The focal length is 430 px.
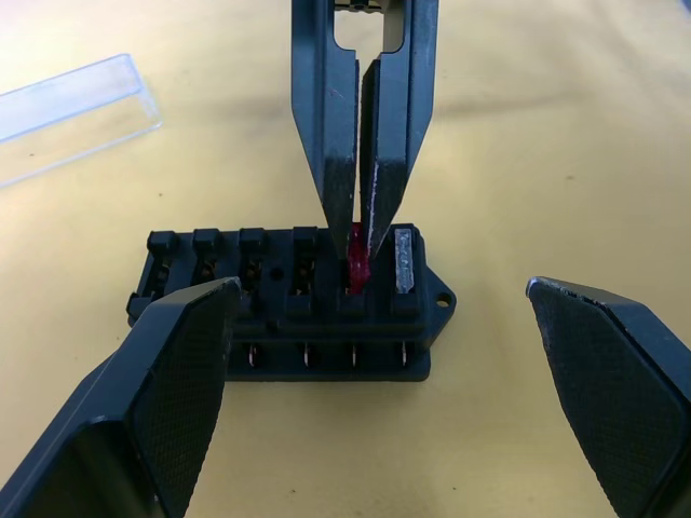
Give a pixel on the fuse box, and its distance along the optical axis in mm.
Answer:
[286, 297], 123 mm

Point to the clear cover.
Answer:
(71, 101)

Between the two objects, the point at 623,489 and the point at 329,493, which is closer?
the point at 623,489

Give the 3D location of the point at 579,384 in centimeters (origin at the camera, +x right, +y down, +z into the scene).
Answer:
(4.5, 2.5, 8.3)

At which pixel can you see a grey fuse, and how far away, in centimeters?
[404, 260], 12.6 centimeters

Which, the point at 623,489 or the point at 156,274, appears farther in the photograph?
the point at 156,274

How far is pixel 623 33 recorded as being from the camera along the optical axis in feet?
0.738

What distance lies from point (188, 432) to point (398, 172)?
0.069m

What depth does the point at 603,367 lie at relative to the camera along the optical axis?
0.239ft

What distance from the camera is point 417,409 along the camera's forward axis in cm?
12.9

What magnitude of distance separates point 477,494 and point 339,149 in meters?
0.097

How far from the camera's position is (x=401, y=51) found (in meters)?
0.095

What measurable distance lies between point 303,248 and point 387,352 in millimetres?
41

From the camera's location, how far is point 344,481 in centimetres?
11.8

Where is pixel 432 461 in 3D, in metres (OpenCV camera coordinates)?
(0.024, 0.058, 0.120)

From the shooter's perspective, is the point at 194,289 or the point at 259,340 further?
the point at 259,340

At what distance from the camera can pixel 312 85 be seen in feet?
0.309

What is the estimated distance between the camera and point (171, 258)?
13.8cm

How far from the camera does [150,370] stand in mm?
61

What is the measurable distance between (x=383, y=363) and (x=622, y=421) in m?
0.069
